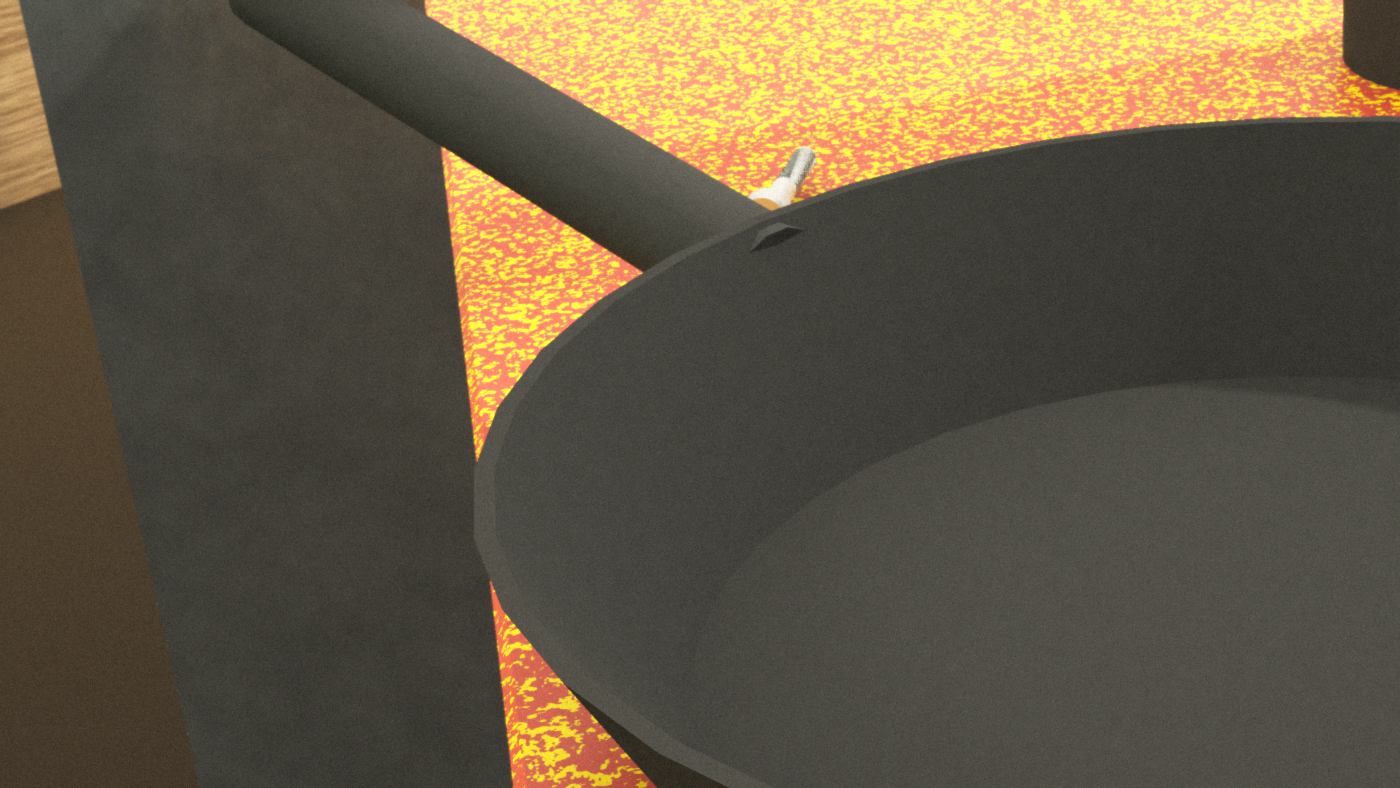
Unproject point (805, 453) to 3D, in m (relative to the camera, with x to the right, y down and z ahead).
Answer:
(0.018, 0.010, 0.409)

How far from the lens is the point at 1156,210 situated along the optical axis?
0.44 meters

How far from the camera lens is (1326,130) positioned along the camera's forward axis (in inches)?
17.08

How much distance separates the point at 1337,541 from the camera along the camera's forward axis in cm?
37.6

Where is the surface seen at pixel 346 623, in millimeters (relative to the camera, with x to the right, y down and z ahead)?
(-234, 152, 1547)

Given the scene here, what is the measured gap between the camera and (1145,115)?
1.912 feet

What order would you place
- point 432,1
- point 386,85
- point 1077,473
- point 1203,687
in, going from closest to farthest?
point 1203,687 → point 1077,473 → point 386,85 → point 432,1

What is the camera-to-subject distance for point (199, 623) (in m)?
1.53

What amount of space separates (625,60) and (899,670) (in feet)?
1.14

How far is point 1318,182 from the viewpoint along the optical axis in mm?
434

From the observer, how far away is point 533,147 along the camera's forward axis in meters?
0.45

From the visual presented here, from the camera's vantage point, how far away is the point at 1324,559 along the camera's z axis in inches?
14.62

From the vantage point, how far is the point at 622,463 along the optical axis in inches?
14.74

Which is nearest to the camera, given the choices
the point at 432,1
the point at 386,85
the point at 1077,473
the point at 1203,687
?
the point at 1203,687

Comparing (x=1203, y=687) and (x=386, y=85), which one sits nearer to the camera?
(x=1203, y=687)

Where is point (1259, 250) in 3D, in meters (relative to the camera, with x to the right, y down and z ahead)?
(0.104, -0.027, 0.435)

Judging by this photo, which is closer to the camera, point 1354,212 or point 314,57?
point 1354,212

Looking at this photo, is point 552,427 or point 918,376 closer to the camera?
point 552,427

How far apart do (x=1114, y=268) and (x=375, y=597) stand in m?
1.15

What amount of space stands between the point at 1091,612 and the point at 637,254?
11.7 cm

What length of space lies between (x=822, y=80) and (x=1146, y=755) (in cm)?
33.7

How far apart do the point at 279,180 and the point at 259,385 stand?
136 mm

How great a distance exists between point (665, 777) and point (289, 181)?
46.33 inches
